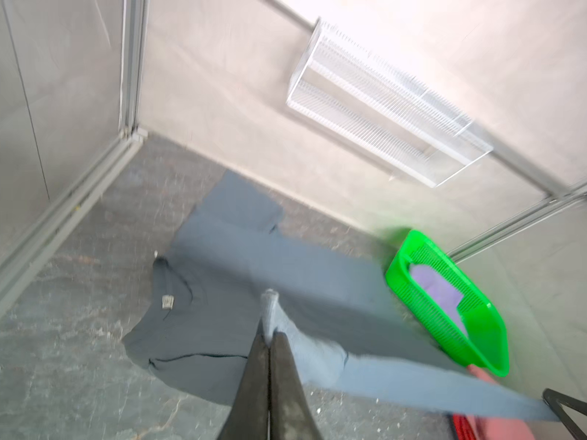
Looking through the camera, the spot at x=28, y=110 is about 12.9 inches away.
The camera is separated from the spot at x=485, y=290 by 35.6 inches.
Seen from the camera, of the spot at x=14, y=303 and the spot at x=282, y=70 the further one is the spot at x=282, y=70.
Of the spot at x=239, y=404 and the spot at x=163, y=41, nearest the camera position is the spot at x=239, y=404.
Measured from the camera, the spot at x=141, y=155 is 23.0 inches away.
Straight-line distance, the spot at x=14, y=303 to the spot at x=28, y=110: 10.6 inches.
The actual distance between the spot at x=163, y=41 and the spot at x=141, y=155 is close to 10.0 inches.
